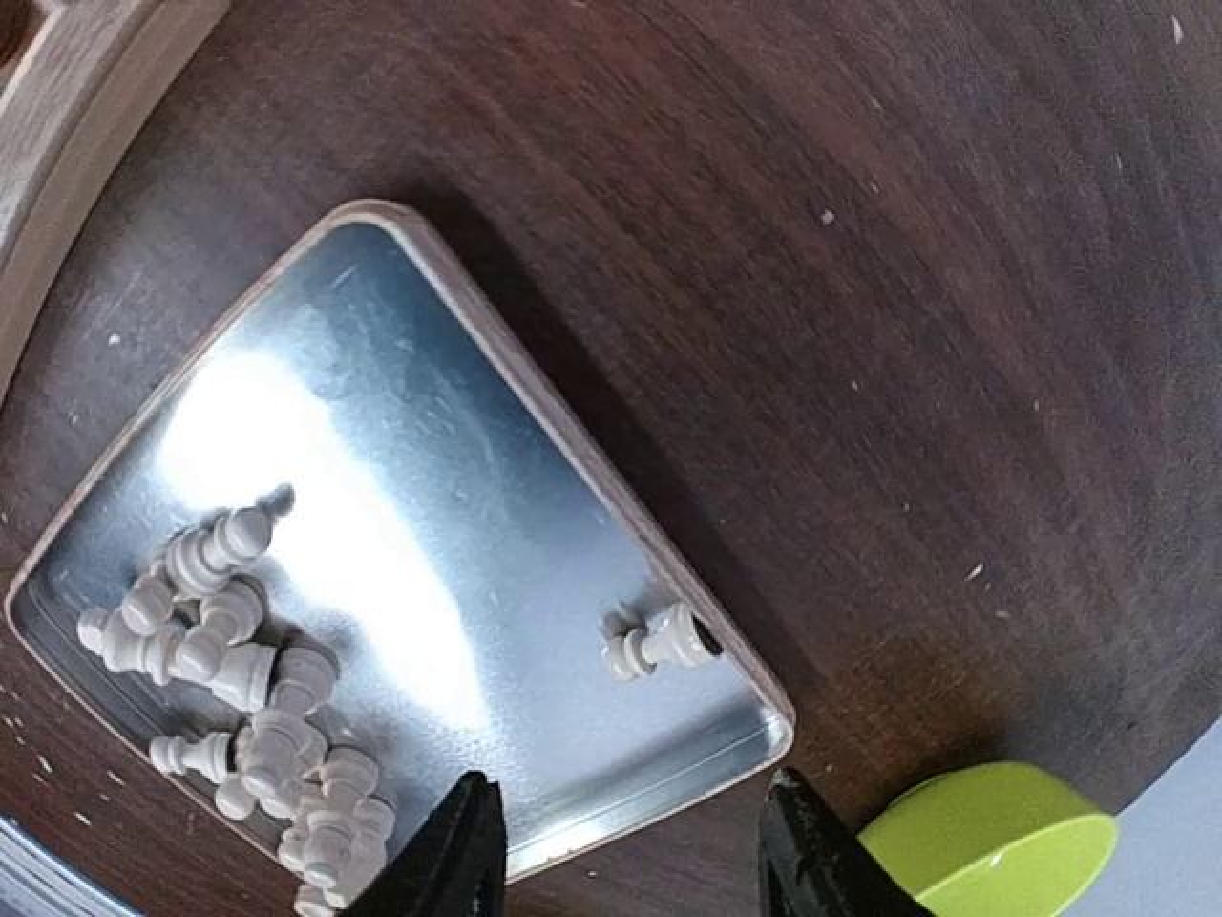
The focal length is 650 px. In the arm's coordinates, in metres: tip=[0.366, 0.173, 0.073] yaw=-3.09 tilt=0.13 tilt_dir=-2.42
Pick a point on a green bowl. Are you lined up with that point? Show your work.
Green bowl: pixel (990, 839)
Going straight down, the gripper lands at: (601, 597)
Offset right in the image ≈ 0.104 m
Offset up in the image ≈ -0.071 m
Image right, in the arm's axes = (cos(yaw), sin(yaw)) = (cos(-3.09), sin(-3.09)) = (-0.999, -0.052)
Image up, in the arm's axes = (-sin(yaw), cos(yaw)) = (0.052, -0.999)
Move = offset right · image right + offset up · image up = 0.104 · (-0.999, -0.052) + (-0.071) · (0.052, -0.999) = (-0.108, 0.066) m
Goal = tip + move = (0.366, 0.173) + (-0.108, 0.066) = (0.258, 0.239) m
Length of the move = √((-0.108)² + 0.066²) = 0.127 m
Lined up (within 0.02 m)? 0.127 ≥ 0.02, so no
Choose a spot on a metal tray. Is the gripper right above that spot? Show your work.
Metal tray: pixel (455, 549)
Going straight down, the gripper lands at: (601, 597)
Offset right in the image ≈ -0.033 m
Offset up in the image ≈ 0.015 m
Image right, in the arm's axes = (cos(yaw), sin(yaw)) = (cos(-3.09), sin(-3.09)) = (-0.999, -0.052)
Image up, in the arm's axes = (-sin(yaw), cos(yaw)) = (0.052, -0.999)
Move = offset right · image right + offset up · image up = -0.033 · (-0.999, -0.052) + 0.015 · (0.052, -0.999) = (0.034, -0.013) m
Goal = tip + move = (0.366, 0.173) + (0.034, -0.013) = (0.400, 0.160) m
Length of the move = √(0.034² + (-0.013)²) = 0.036 m
Lined up (within 0.02 m)? 0.036 ≥ 0.02, so no
